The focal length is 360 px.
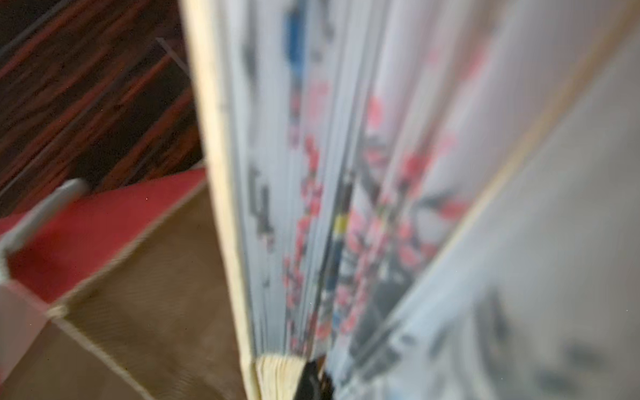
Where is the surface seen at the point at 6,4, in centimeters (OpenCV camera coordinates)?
(-42.1, -24.6, 46.8)

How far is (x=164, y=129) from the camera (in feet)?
2.08

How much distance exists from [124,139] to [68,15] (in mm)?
183

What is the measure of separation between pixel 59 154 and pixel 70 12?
0.645 feet

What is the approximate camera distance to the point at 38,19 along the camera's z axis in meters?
0.49

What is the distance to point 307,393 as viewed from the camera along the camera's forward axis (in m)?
0.08

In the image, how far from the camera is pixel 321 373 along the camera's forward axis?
9.1cm

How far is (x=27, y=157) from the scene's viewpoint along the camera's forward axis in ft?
1.66

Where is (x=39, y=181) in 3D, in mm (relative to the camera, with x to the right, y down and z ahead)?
(-407, -26, 521)

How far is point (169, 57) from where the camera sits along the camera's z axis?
62.3cm

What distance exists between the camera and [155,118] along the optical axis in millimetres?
620

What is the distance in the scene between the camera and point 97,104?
0.56 m

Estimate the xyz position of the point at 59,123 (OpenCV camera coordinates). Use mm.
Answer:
(-385, -107, 526)

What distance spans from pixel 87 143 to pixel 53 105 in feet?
0.22

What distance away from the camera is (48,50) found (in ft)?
1.66
